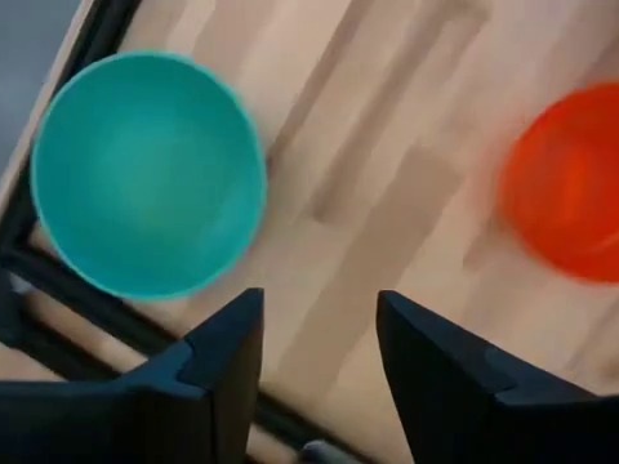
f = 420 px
- TCP approach offset of the teal bowl at column 145, row 174: 21.2 centimetres.
- the teal bowl at column 145, row 174 offset left or right of the jaws: Left: 11.3 centimetres.
- range to the red bowl at column 593, row 181: 26.8 centimetres.
- L/R offset from the jaws to the red bowl at column 593, row 181: Right: 19.2 centimetres.
